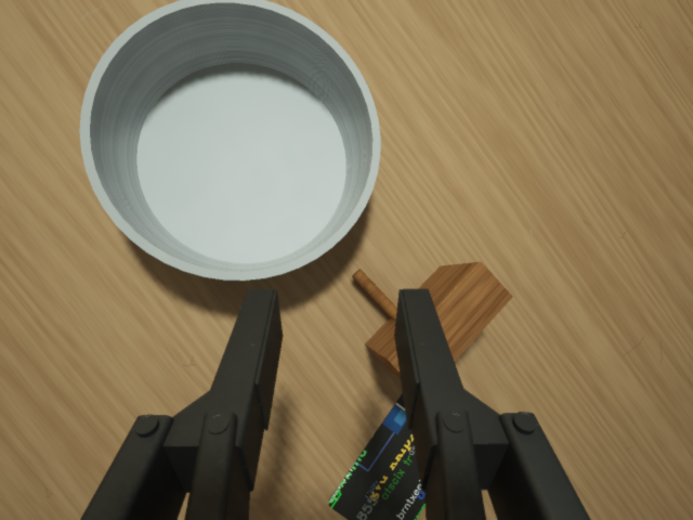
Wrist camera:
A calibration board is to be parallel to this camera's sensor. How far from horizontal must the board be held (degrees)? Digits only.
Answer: 11
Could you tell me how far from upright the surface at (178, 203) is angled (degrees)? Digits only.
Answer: 90
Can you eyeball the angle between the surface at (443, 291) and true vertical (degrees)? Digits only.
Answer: 1
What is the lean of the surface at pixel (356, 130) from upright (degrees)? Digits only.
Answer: 8
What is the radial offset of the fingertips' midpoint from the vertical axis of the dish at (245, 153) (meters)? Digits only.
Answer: 0.092
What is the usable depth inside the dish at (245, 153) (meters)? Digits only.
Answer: 0.045
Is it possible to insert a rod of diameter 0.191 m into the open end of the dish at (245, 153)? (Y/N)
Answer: N
